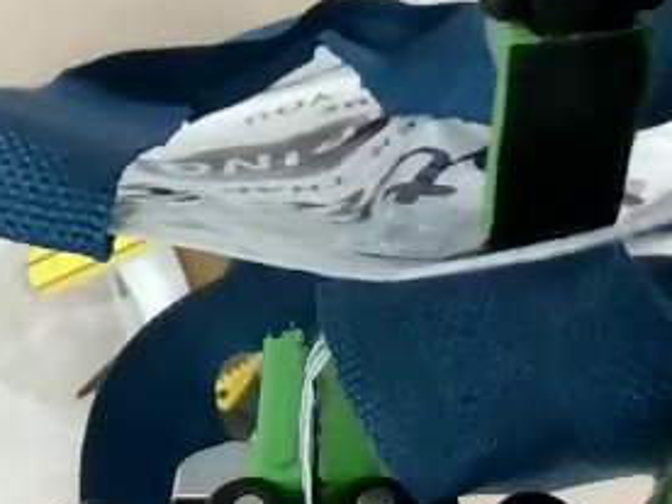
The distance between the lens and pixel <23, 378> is 37.7 cm.
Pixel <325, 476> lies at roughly 11.3 cm from the camera.
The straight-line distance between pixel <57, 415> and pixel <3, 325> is 4.7 cm.
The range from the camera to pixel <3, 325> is 37.5 cm.
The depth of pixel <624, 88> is 11.4 cm.
